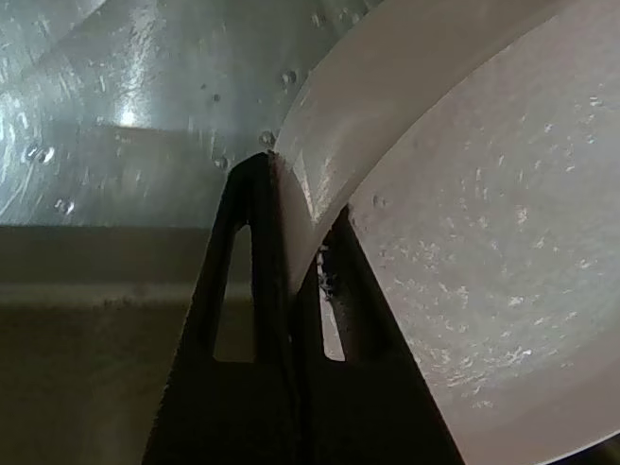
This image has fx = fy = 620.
### Give the depth of the spot at pixel (450,185) relative to the camera. Measure in cm. No need to be exact.
17 cm

### Give the depth of the spot at pixel (102,371) relative to the camera. Measure in cm. No need to be exact.
35 cm

### Give the depth of the wet bowl located at (552,234) relative to the camera. Measure in cm. No need to be exact.
18 cm

### Give the depth of the spot at pixel (566,243) relative to the camera. Measure in cm. No need to be exact.
18 cm

### Give the depth of the spot at pixel (129,116) relative to the camera. Measure in cm. No need to be exact.
35 cm

